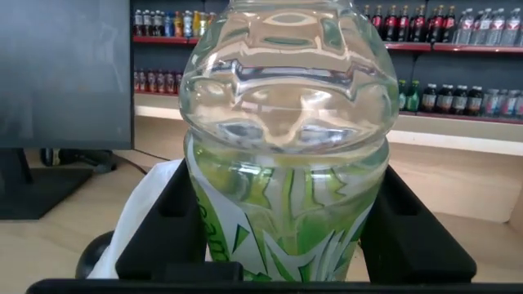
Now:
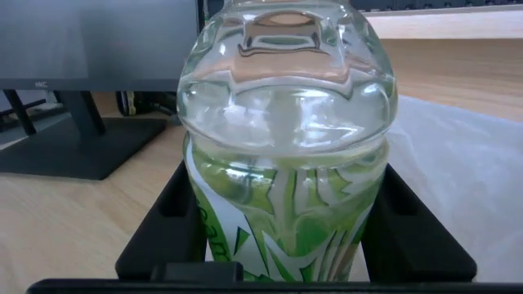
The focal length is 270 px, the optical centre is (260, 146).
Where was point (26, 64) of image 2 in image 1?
out of view
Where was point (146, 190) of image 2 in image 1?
[82, 223]
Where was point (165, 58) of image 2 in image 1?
[103, 127]
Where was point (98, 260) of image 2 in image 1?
[51, 269]
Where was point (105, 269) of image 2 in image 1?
[59, 273]
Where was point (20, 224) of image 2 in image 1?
out of view
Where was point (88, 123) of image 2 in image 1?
[17, 173]
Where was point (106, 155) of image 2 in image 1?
[39, 199]
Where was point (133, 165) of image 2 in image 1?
[66, 206]
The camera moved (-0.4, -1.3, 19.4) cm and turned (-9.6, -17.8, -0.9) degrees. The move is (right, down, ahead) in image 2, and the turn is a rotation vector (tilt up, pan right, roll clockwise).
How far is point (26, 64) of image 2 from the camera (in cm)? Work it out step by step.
In image 1: out of view, so can't triangulate
Estimated depth ≈ 38.6 cm
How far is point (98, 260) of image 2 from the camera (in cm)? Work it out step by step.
In image 1: (51, 269)
Lens distortion: small
With the camera's turn undone = (51, 269) rotated by (9.6, 17.8, 0.9) degrees = (168, 201)
Disparity in x = 168 − 98 = 70 px
Pixels from centre = 168 − 260 = -92 px
Depth = (focal length × move right − pixels from centre × move ahead) ÷ disparity = (270 × (-0.4) − (-92) × 19.4) ÷ 70 = (-108 − (-1784.8)) ÷ 70 = 1676.8 ÷ 70 = 24.0 cm
